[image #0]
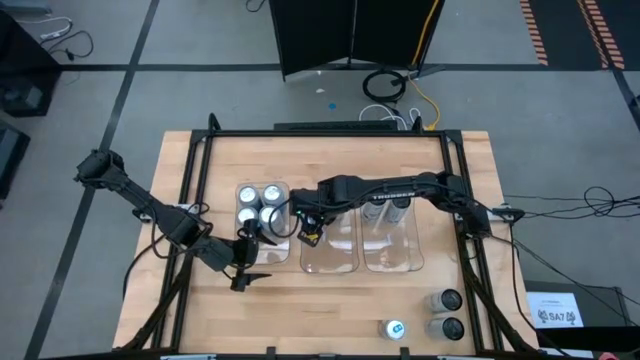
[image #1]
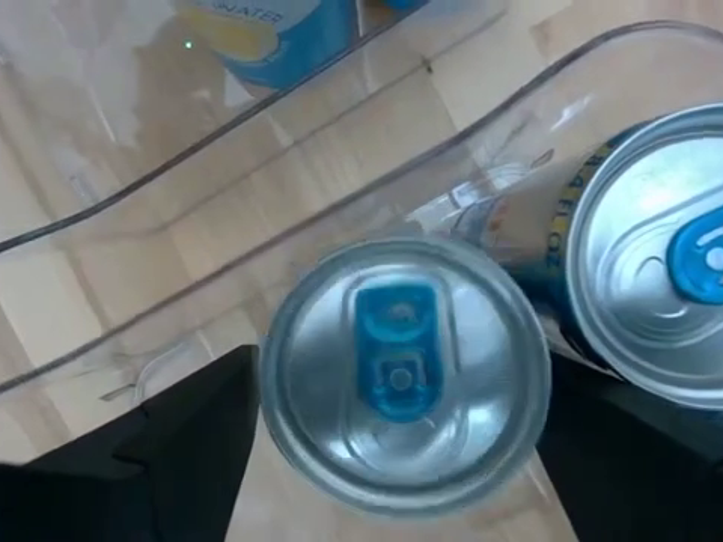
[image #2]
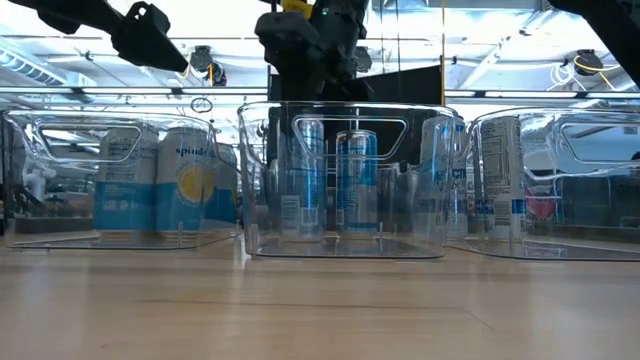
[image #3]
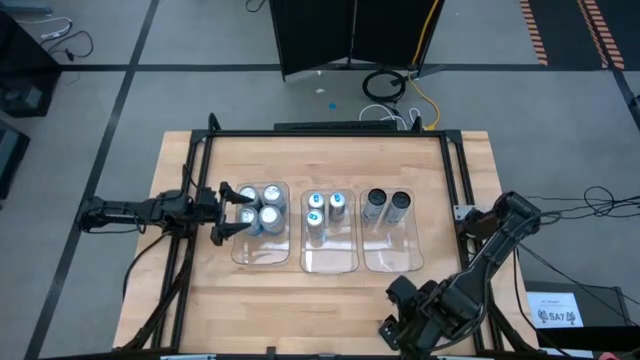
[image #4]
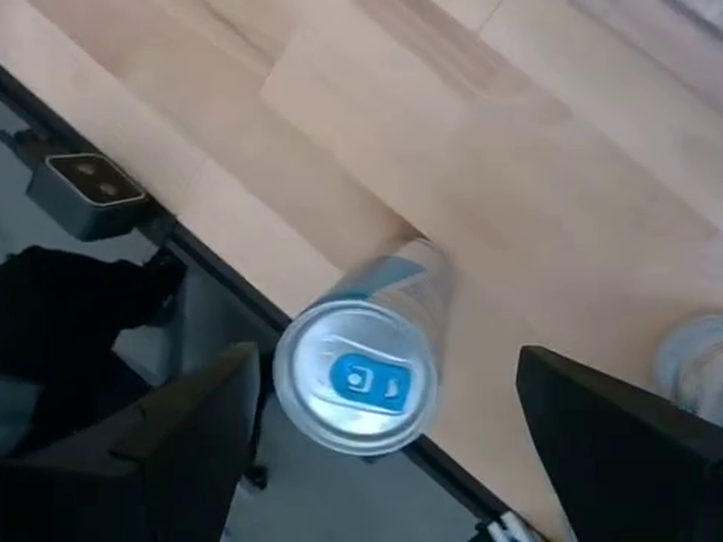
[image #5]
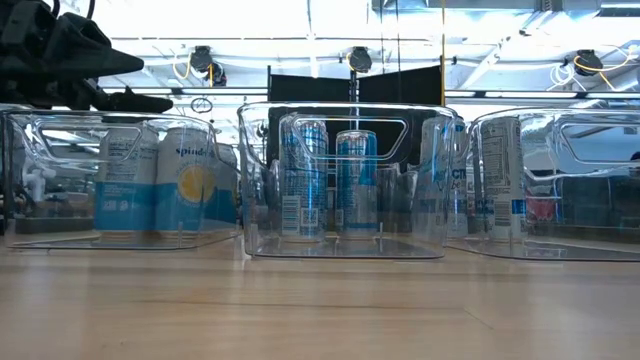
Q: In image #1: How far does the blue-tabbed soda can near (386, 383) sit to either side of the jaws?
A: For the fingers to line up with the blue-tabbed soda can near (386, 383), the hand should shift 3 mm to the left.
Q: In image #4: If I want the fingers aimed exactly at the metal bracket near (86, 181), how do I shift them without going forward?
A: You point straight at the metal bracket near (86, 181) after moving 155 mm to the left and 8 mm up.
